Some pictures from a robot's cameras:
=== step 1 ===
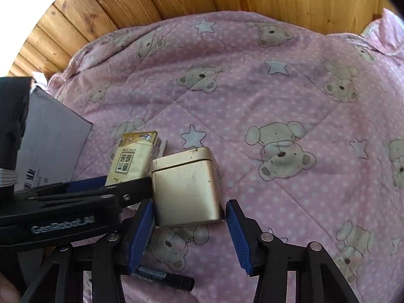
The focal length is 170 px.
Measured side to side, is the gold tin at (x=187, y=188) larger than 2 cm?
yes
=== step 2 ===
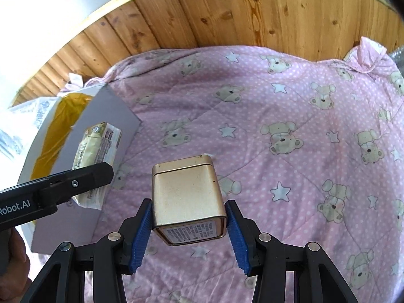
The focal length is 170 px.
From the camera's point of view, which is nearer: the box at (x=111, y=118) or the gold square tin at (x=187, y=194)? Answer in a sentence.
The box at (x=111, y=118) and the gold square tin at (x=187, y=194) differ in depth, and the closer of them is the gold square tin.
